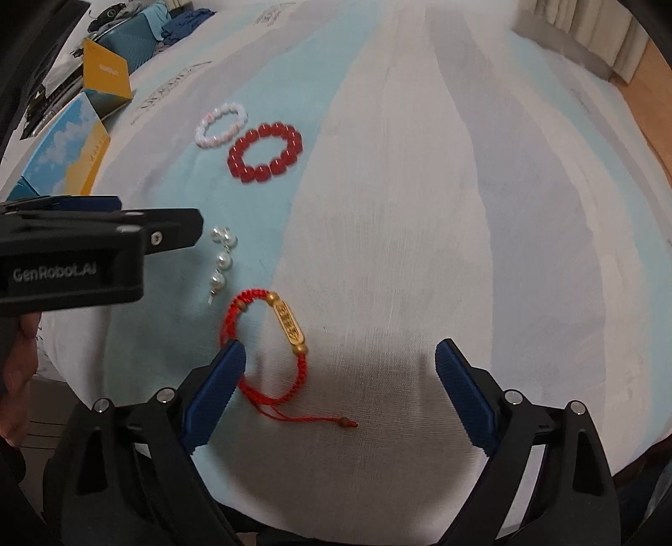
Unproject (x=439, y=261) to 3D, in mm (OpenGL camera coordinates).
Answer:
(64, 9, -165)

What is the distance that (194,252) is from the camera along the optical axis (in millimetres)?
171

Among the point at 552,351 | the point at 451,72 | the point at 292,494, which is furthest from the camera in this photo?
the point at 451,72

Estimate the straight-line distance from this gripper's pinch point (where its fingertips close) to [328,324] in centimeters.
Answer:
2.4

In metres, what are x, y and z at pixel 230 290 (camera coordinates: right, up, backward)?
(-0.074, -0.011, -0.159)

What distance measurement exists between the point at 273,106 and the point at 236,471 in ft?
1.107

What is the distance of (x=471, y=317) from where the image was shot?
0.492 feet

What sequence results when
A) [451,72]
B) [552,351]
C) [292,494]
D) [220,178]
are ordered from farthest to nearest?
1. [451,72]
2. [220,178]
3. [552,351]
4. [292,494]

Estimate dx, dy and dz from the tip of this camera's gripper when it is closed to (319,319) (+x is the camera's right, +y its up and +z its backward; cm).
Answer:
(-1.5, 1.0, -2.2)

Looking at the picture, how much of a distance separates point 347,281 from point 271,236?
62mm

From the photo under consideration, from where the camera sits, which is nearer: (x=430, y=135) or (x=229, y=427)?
(x=229, y=427)

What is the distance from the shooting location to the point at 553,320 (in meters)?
0.147

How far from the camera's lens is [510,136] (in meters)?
0.231

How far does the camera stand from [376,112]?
233mm

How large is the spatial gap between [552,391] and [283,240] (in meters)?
0.224

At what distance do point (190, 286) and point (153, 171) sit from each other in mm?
160

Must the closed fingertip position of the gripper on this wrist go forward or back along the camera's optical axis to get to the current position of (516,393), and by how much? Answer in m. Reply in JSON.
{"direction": "back", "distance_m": 0.061}

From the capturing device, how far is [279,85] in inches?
10.70

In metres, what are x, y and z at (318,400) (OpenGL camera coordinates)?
(-0.014, -0.070, -0.133)

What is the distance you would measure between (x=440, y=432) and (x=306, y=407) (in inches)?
3.12

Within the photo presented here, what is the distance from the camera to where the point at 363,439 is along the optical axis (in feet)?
0.404

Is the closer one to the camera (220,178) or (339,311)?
(339,311)

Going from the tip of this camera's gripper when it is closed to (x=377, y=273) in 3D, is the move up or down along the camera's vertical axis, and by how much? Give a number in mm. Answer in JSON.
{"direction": "up", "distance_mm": 37}

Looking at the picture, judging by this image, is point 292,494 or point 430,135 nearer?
point 292,494

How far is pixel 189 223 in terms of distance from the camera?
0.104 metres

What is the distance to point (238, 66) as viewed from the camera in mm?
327

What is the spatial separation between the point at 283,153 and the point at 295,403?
0.620ft
